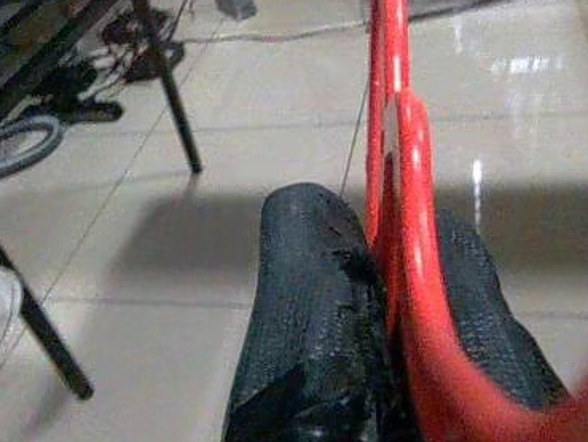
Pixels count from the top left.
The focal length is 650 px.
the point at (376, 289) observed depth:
71 mm
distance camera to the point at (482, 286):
75 mm
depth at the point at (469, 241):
88 mm
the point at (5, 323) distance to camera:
684 mm
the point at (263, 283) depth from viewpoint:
83 mm
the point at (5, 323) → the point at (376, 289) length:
690 mm
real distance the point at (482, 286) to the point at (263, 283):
27 mm
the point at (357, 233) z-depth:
82 mm
